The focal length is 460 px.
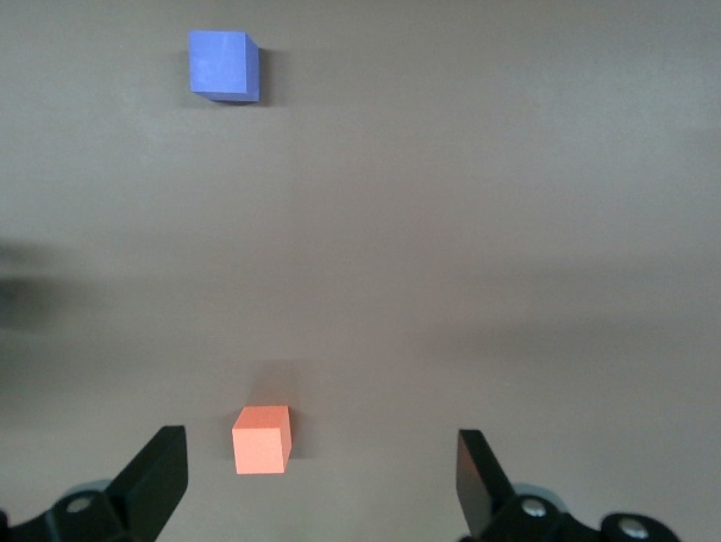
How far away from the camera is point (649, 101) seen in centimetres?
53.9

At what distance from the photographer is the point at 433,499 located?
25.63 inches

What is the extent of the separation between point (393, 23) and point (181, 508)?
0.70 m

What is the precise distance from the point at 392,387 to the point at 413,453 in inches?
4.05

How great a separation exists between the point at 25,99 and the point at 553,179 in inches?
25.22

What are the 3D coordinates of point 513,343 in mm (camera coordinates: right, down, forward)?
(199, 95, 602)

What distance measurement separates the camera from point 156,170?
0.56 meters

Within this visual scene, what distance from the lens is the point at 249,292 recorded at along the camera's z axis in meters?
0.59

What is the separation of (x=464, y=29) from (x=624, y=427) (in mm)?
554

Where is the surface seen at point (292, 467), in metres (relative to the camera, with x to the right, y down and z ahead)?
(-0.096, 0.275, 0.641)

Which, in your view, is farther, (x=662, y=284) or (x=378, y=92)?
(x=662, y=284)

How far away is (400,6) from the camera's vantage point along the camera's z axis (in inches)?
20.39

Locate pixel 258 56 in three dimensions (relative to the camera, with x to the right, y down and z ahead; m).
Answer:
(-0.116, -0.245, 0.521)

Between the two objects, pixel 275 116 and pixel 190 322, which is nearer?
pixel 275 116

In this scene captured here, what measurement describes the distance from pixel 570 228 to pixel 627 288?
0.11m

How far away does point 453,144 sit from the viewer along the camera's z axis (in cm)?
55.0

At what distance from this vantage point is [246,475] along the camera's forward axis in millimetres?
644

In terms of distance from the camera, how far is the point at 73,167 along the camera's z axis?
0.56 meters

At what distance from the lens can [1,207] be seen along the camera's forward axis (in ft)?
1.86

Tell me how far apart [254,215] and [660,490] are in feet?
2.21
